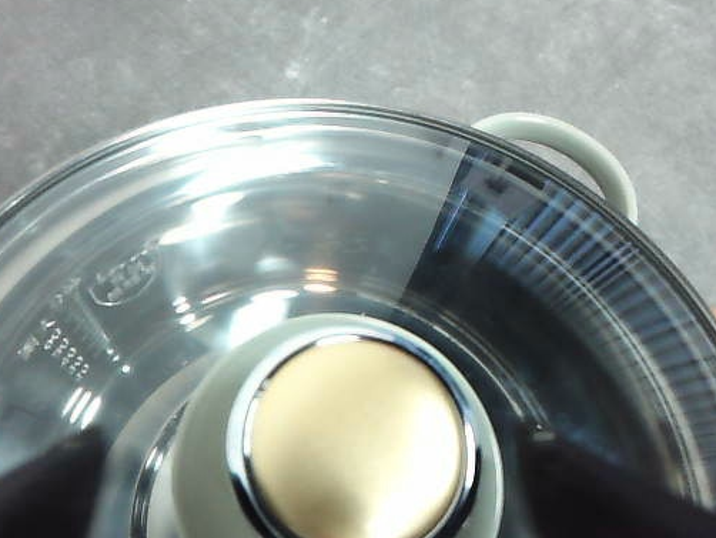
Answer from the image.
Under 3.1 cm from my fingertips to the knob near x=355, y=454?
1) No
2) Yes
2) Yes

